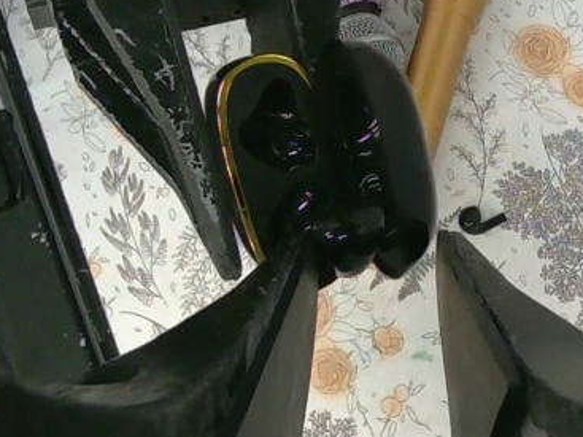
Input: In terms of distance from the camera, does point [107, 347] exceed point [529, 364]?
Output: yes
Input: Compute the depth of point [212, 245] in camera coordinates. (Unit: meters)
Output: ~0.172 m
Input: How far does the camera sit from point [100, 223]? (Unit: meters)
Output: ~0.473 m
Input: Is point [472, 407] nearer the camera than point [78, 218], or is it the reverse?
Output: point [472, 407]
